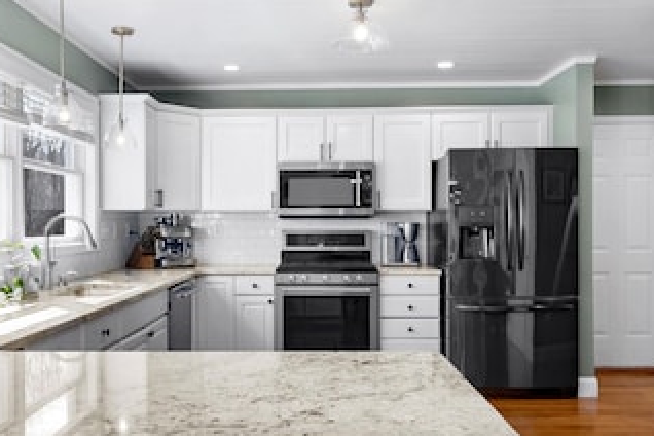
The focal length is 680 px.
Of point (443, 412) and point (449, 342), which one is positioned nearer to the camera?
point (443, 412)

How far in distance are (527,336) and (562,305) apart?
12.6 inches

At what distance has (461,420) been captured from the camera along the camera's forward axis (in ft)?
3.70

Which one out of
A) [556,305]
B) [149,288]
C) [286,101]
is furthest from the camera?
[286,101]

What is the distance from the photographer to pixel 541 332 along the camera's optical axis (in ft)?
15.4

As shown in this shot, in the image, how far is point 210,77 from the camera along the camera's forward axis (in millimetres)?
5287

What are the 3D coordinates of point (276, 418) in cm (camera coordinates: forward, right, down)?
(114, -8, 34)

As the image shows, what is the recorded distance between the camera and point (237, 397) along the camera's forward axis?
4.20 feet

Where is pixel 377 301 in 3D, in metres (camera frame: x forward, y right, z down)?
(4.94, 0.36, 0.60)

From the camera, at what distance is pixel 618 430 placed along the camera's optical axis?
4.00m

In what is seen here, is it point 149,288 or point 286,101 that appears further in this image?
point 286,101

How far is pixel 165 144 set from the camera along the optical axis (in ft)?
16.9

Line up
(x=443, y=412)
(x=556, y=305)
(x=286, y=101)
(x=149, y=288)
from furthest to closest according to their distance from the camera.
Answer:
(x=286, y=101)
(x=556, y=305)
(x=149, y=288)
(x=443, y=412)

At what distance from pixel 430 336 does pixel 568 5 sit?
7.98 feet

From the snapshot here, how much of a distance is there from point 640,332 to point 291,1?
3.96 metres

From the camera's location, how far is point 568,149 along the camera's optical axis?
15.6 feet

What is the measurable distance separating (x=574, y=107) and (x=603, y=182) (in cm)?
101

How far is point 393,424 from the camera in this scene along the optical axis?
110cm

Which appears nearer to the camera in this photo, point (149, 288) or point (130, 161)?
point (149, 288)

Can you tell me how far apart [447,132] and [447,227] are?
82 cm

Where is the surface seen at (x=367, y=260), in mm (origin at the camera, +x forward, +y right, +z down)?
(5529, 321, 344)

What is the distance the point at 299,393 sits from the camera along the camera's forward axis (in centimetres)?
132

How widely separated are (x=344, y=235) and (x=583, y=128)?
1.95 metres
